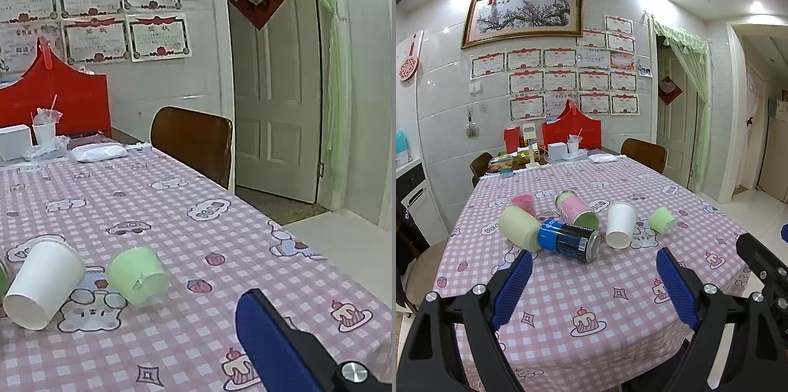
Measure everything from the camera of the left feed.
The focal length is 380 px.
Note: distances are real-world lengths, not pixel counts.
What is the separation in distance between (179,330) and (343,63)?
217.4cm

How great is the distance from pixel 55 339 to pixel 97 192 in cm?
43.6

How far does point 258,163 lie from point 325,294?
7.754ft

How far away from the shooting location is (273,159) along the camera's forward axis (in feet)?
8.749

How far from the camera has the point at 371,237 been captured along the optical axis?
2137 millimetres

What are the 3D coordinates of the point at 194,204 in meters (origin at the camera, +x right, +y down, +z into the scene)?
(-0.002, 0.014, 0.700)

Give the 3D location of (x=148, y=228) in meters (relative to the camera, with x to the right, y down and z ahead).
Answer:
(-0.076, 0.051, 0.607)

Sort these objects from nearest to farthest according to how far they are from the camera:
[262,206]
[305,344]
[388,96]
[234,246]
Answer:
[305,344] < [234,246] < [388,96] < [262,206]

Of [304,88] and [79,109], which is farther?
[304,88]

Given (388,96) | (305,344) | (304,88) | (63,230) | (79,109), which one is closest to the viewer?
(305,344)

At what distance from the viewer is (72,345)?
349mm

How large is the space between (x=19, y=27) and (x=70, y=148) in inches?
24.37

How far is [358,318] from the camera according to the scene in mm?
390

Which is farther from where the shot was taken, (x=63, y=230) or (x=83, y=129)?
(x=83, y=129)

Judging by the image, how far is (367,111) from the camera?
215.3 centimetres

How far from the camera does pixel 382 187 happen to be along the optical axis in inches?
85.91

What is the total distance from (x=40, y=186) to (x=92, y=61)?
2.796 ft

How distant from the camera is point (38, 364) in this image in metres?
0.316

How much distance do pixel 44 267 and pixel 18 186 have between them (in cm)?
49.4

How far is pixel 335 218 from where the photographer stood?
2375mm

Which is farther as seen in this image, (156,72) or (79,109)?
(156,72)

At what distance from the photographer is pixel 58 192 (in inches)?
29.81

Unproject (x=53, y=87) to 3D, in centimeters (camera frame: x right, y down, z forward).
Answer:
(-47.9, -38.1, 121.8)
